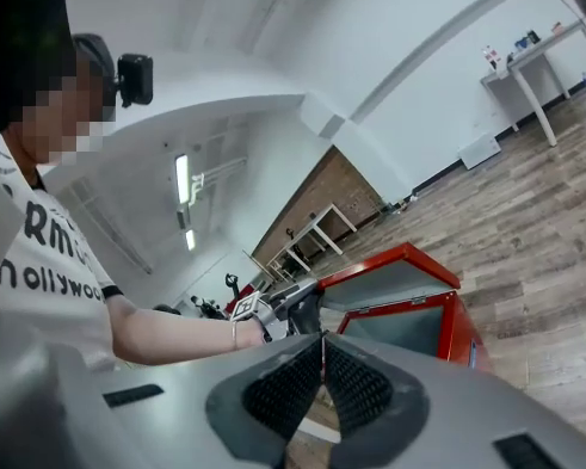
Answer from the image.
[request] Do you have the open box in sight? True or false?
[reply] True
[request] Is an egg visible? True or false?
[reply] False
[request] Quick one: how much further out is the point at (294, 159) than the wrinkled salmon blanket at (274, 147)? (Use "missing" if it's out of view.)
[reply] missing
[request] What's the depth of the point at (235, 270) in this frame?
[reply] 6.20 metres
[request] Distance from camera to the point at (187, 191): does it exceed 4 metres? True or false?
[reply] False
